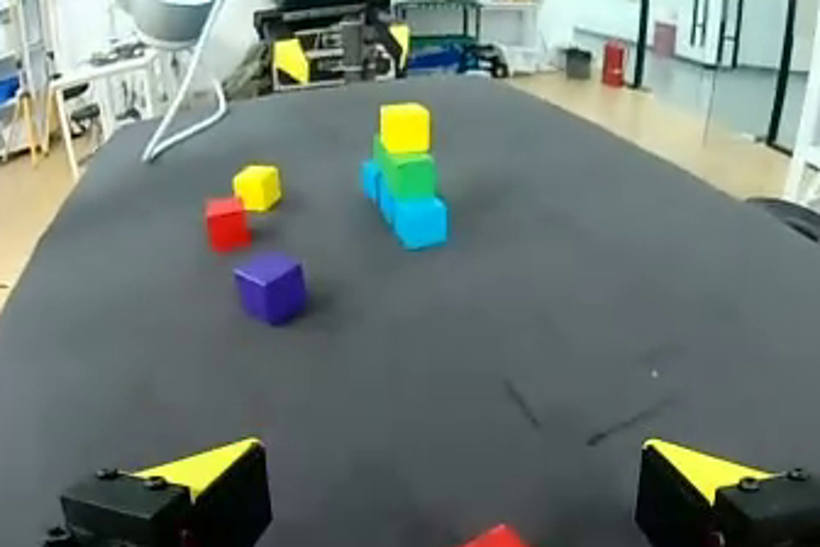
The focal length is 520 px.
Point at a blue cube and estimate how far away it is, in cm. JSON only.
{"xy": [420, 218], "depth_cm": 36.3}
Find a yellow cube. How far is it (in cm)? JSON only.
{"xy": [403, 120], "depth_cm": 36.4}
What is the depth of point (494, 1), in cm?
431.4
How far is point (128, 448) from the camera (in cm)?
20.0
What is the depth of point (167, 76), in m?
3.324
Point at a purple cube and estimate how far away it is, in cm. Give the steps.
Location: (269, 279)
Edges: (263, 255), (283, 324)
Size in the image = √((283 − 263)² + (324 − 255)²) = 72 px
True size ≈ 4.2 cm
Distance = focal length × true size ÷ size in the image = 520 × 4.2 ÷ 72 = 30.3 cm
